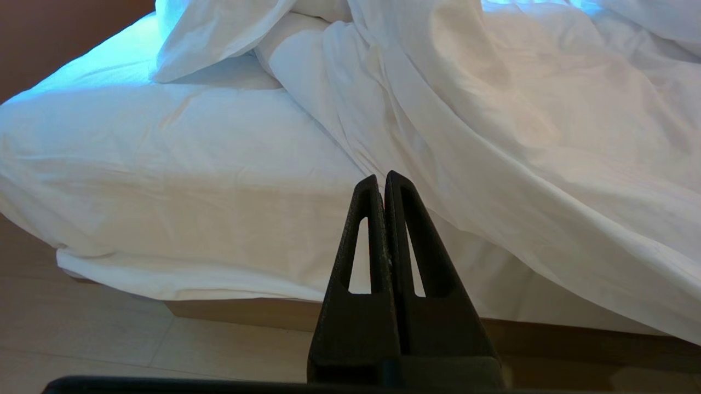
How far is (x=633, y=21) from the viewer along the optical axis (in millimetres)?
617

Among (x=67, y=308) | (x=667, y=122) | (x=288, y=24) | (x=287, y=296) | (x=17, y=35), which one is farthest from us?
(x=17, y=35)

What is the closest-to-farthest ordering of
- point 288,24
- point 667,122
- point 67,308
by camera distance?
point 667,122 → point 288,24 → point 67,308

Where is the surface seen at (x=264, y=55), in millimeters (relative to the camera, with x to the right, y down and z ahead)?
(-136, -232, 564)

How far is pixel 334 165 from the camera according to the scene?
1.530 ft

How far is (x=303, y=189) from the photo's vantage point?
47.3 cm

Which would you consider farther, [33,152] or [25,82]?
[25,82]

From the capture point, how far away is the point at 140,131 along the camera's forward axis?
527 mm

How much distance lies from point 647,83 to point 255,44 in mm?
550

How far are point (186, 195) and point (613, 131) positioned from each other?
552 millimetres

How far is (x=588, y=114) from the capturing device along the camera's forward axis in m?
0.426

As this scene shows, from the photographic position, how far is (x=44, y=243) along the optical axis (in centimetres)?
111.3

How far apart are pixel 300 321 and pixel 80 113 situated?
0.590 metres

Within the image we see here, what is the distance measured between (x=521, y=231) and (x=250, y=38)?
1.542ft

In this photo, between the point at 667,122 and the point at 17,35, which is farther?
the point at 17,35

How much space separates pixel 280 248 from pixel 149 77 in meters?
0.389

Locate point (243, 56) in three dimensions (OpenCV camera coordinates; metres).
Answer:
(-0.206, -0.280, 0.685)

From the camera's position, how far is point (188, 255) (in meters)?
0.606

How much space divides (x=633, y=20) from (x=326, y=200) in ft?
1.994

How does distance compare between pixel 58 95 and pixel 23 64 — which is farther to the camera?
pixel 23 64

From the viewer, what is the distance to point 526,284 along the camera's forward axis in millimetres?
501

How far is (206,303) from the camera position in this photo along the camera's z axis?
33.07 inches

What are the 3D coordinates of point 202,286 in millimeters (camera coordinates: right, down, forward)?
(-253, 144, 612)
